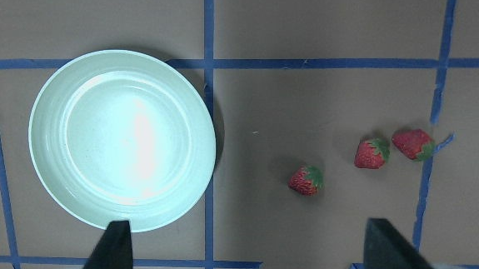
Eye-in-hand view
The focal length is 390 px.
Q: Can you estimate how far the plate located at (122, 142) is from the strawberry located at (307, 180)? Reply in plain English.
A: A string stretched from the strawberry located at (307, 180) to the plate located at (122, 142) would measure 20.1 cm.
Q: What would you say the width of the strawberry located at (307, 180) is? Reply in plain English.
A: The strawberry located at (307, 180) is roughly 2.9 cm across.
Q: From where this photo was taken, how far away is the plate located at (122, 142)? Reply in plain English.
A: The picture puts the plate located at (122, 142) at a depth of 42.3 cm.
